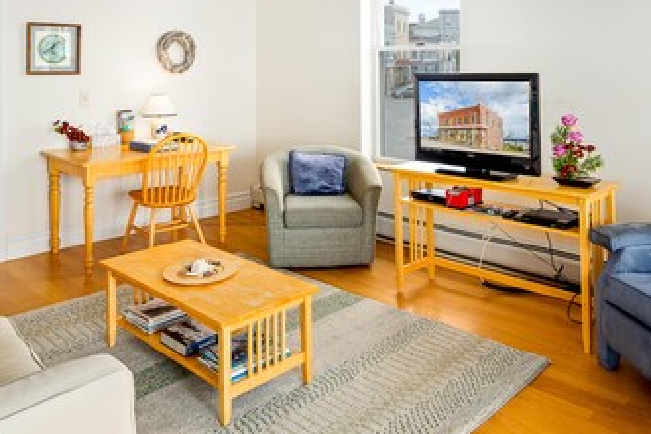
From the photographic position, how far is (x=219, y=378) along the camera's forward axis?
98.9 inches

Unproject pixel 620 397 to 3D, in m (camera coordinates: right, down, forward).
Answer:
(1.17, 0.71, 2.65)

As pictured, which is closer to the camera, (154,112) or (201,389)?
(201,389)

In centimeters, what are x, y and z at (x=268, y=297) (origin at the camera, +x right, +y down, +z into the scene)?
(-22, 31, 261)

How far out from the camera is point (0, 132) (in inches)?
171

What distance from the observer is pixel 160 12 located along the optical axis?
16.5 feet

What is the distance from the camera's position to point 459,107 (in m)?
3.69

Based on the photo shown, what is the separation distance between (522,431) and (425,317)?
1.07 meters

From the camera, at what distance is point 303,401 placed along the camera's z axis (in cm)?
266

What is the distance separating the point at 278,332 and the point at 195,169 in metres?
2.27

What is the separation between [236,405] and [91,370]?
118cm

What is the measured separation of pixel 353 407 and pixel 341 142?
9.15 ft

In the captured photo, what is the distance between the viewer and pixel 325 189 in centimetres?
439

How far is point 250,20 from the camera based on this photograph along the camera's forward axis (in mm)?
5623

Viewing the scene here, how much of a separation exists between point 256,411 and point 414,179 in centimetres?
174

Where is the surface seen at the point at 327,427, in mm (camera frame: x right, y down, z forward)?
(9, 760, 2473)

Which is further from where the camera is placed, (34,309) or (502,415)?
(34,309)

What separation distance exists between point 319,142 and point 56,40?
2.10 metres

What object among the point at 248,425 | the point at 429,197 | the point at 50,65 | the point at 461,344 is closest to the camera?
the point at 248,425

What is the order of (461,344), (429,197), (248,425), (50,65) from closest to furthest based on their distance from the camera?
(248,425), (461,344), (429,197), (50,65)

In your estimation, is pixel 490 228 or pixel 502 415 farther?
pixel 490 228

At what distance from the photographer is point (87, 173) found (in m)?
4.16

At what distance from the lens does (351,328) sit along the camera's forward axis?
333cm
